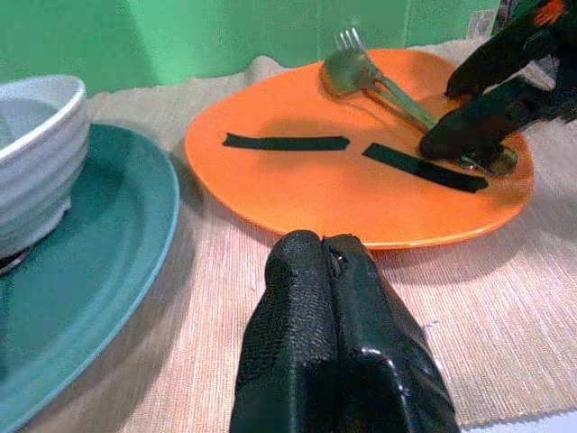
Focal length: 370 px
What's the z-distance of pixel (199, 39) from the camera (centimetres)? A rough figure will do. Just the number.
34

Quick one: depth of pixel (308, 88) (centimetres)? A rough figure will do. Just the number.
31

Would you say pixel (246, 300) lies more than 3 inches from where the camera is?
yes

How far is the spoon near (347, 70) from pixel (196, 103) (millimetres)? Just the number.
138

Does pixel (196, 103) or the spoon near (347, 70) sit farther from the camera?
pixel (196, 103)

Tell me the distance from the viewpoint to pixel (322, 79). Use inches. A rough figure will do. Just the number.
12

